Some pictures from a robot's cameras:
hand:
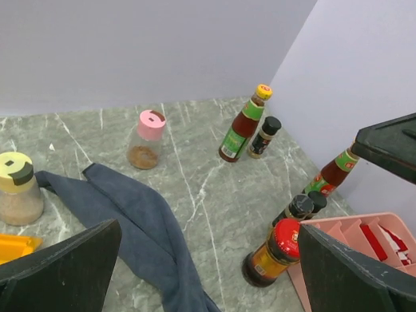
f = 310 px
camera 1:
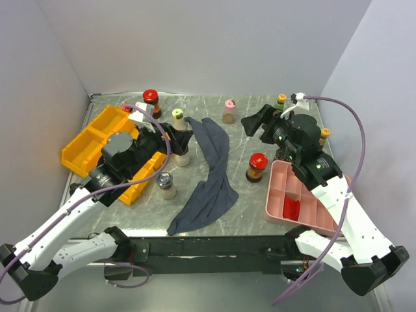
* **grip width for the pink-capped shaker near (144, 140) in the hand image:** 5.7 cm.
